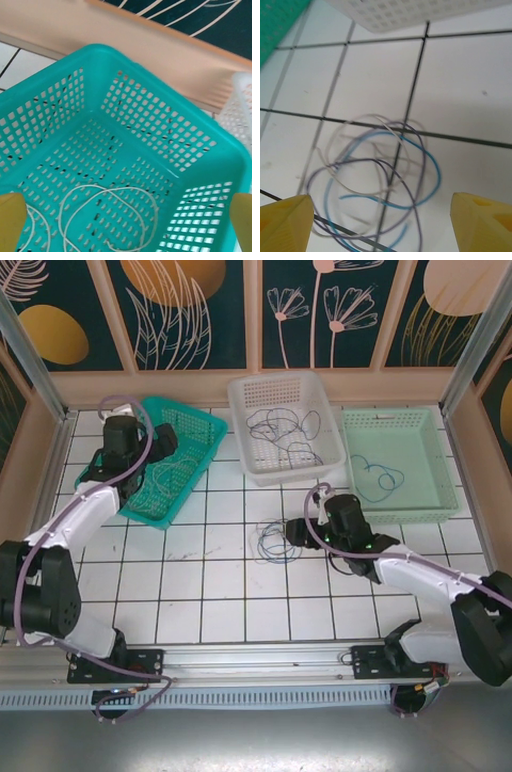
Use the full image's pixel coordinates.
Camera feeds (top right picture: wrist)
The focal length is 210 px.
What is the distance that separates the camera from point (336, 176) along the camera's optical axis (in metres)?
0.205

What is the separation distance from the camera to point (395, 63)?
21.8 cm

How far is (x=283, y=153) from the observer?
244 millimetres

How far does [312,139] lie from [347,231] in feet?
0.343

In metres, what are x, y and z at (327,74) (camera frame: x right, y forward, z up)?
(-0.073, 0.255, 0.064)

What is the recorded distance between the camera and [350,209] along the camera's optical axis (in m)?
0.188

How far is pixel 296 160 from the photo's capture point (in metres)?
0.232

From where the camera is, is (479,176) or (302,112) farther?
(302,112)

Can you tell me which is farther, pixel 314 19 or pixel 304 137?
pixel 314 19

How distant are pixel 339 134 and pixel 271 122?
0.377ft

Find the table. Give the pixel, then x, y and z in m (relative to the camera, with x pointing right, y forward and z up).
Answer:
(471, 89), at (0.073, 0.179, 0.031)

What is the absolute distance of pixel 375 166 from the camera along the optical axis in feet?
0.629

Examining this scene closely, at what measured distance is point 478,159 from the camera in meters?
0.160

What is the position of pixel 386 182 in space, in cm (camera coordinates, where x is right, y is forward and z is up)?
(0.1, 18.3, -5.0)

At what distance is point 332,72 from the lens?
25.2cm

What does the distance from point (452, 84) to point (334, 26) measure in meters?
0.186

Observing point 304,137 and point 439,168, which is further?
point 304,137

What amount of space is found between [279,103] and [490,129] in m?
0.254
